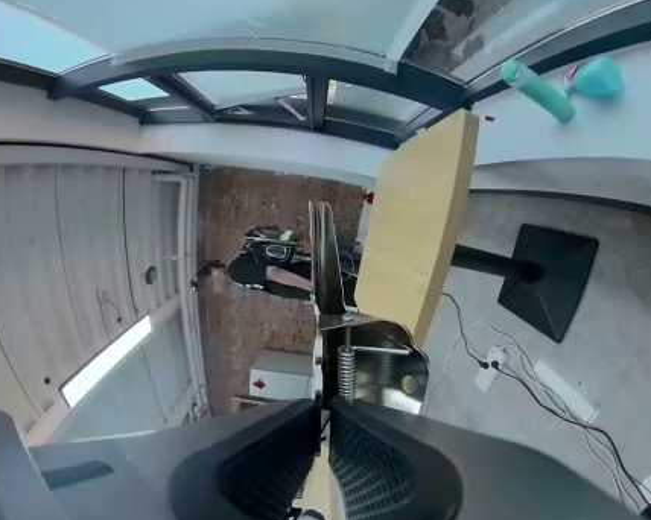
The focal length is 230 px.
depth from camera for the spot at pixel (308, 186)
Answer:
2.897 meters
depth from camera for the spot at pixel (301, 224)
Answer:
3.004 meters
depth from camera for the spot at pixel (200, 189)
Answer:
2.849 meters
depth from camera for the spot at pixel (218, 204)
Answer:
2.909 meters
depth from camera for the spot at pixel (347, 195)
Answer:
2.936 meters
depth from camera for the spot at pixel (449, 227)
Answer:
0.398 meters
